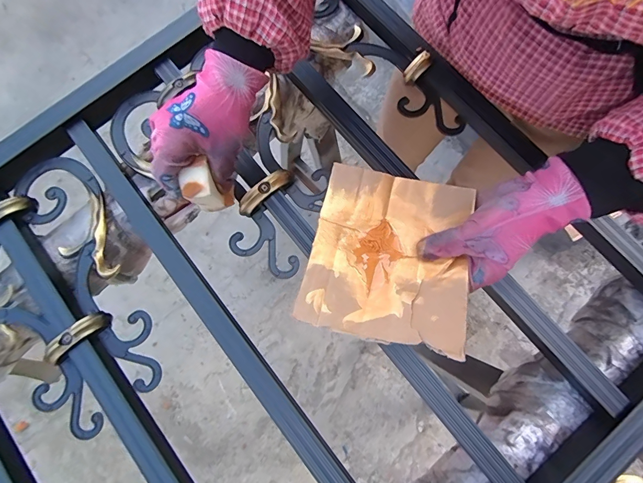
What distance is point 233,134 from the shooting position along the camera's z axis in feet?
1.078

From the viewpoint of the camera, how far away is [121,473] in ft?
3.383

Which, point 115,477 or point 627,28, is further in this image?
point 115,477

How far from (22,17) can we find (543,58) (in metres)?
1.776

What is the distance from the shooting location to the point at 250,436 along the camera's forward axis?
105.3cm

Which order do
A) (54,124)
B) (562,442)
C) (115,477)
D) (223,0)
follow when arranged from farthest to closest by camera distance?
(115,477) > (54,124) > (562,442) > (223,0)

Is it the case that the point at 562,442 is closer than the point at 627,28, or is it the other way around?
the point at 627,28

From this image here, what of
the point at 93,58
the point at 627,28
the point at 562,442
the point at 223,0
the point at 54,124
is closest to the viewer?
the point at 627,28

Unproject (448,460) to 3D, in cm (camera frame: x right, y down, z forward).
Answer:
(15.0, 25.8, 41.4)

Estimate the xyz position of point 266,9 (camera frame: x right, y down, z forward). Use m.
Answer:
(-0.045, -0.188, 0.286)

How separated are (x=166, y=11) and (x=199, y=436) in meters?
1.513

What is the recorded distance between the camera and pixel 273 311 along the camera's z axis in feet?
3.667

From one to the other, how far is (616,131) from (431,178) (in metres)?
0.983

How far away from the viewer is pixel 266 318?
3.660 ft

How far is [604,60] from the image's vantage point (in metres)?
0.318

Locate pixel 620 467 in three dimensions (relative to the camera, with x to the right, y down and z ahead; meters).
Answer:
(0.285, 0.215, 0.335)

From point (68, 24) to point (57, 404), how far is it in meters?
1.505

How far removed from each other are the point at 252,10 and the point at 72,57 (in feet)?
4.663

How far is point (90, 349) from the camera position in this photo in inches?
15.51

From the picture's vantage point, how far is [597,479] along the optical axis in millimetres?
335

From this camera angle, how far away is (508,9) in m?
0.332

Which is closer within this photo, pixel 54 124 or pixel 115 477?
pixel 54 124

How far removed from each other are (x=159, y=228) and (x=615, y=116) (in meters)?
0.483
